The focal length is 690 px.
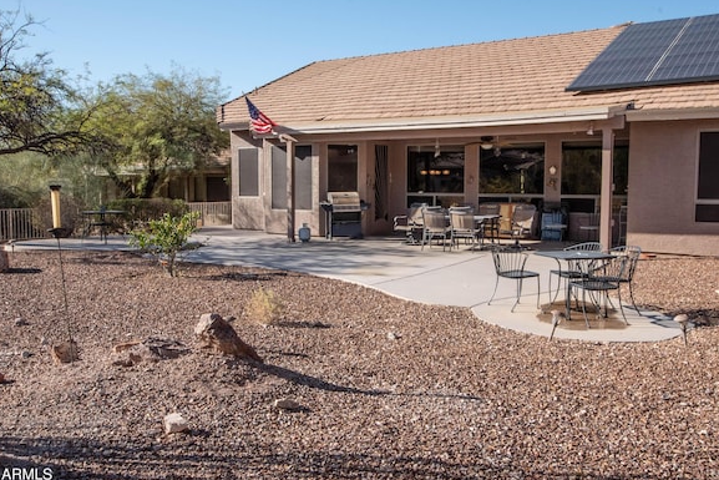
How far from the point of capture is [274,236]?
1932 centimetres

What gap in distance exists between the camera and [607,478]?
4.21 m

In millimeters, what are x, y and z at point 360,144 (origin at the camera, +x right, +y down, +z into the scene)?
(33, -2571, 18567)

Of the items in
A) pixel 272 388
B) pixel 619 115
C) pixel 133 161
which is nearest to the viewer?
pixel 272 388

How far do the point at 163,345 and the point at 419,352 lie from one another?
8.35 feet

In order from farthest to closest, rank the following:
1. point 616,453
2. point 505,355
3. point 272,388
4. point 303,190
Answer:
point 303,190
point 505,355
point 272,388
point 616,453

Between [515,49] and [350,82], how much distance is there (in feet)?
16.3

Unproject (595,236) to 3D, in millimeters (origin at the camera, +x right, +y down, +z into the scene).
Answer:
(5800, -93, 17078)

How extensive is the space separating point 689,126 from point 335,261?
7.50 m

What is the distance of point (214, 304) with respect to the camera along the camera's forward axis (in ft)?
31.2

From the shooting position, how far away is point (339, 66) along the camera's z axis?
79.0 ft

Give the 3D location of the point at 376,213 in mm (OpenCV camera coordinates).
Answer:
(487, -732, 19367)

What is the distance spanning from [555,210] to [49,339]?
1293 centimetres

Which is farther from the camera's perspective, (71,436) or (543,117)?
(543,117)

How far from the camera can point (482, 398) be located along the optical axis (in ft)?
18.7

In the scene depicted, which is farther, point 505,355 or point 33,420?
point 505,355

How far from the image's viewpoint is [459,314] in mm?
8937

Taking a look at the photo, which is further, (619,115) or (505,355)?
(619,115)

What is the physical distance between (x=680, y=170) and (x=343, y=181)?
8481mm

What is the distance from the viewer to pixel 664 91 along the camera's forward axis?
14037mm

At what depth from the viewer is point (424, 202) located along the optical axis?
63.7 ft

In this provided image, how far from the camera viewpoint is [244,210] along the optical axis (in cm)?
2127

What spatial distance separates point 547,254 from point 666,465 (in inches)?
190
